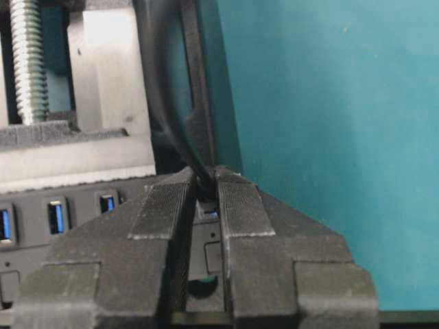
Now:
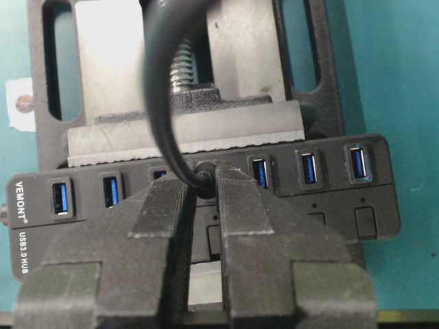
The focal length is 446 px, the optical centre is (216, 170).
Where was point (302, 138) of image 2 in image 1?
[153, 173]
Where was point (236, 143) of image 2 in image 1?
[84, 179]
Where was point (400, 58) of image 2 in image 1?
[274, 85]
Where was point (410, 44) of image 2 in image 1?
[285, 72]
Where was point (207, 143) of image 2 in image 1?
[54, 179]
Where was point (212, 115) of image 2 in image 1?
[60, 149]
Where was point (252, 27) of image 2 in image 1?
[117, 55]
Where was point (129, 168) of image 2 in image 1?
out of view
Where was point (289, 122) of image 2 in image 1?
[141, 156]
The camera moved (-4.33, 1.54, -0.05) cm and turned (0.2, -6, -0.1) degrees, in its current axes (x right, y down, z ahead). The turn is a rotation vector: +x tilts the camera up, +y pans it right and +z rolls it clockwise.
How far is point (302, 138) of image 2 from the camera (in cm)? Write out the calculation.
Same point in image 1: (153, 173)
Lens distortion: small
Without the rotation = (153, 173) rotated by (-0.2, 6, 0.1) degrees = (200, 174)
Parallax in x = 200 - 302 = -102 px
Pixels from centre = 200 - 216 = -16 px
Depth = (focal length * move right - pixels from centre * move ahead) / parallax = (446 * (-4.33) - (-16) * (-0.05)) / (-102) = (-1931.18 - 0.8) / (-102) = -1931.98 / (-102) = 18.9 cm
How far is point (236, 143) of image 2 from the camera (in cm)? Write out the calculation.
Same point in image 1: (84, 179)
Lens distortion: small
Without the rotation = (84, 179) rotated by (-0.2, 6, 0.1) degrees = (133, 180)
Parallax in x = 133 - 236 = -103 px
Pixels from centre = 133 - 216 = -83 px
Depth = (focal length * move right - pixels from centre * move ahead) / parallax = (446 * (-4.33) - (-83) * (-0.05)) / (-103) = (-1931.18 - 4.15) / (-103) = -1935.33 / (-103) = 18.8 cm
